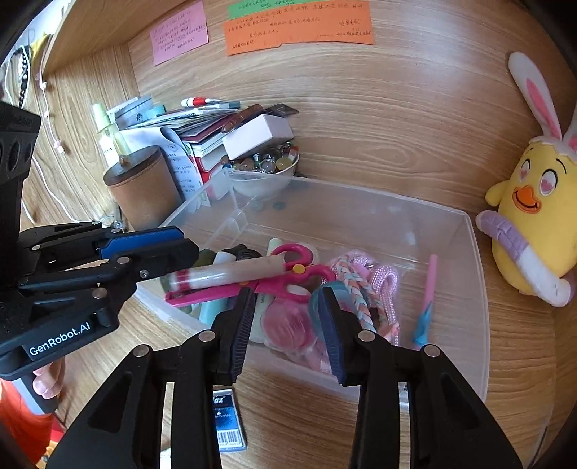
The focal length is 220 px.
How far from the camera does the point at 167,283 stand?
0.14m

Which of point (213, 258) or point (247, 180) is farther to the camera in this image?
point (247, 180)

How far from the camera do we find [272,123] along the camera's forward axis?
0.25m

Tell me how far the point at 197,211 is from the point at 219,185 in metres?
0.04

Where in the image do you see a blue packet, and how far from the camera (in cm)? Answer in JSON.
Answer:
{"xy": [227, 419], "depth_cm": 12.1}

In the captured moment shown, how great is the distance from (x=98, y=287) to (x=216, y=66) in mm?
351

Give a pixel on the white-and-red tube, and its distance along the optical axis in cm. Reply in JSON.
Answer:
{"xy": [231, 272], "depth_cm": 15.0}

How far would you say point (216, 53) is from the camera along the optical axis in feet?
0.80

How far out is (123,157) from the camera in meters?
0.22

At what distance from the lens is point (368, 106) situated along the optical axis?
232mm

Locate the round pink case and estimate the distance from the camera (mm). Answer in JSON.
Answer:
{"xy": [285, 325], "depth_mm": 149}

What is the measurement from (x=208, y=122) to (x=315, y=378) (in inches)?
11.72

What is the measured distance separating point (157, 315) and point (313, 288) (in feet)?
0.54

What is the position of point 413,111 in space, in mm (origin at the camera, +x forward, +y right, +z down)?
(209, 160, -158)

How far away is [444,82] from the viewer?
161 millimetres

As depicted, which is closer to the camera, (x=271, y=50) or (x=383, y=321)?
(x=383, y=321)

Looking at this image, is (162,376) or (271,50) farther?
(271,50)

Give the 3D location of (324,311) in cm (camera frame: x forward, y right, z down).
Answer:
(10.0, 1.9, 3.4)

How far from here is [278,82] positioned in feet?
0.84

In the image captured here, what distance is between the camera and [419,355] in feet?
0.21

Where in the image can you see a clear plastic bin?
[480, 289]
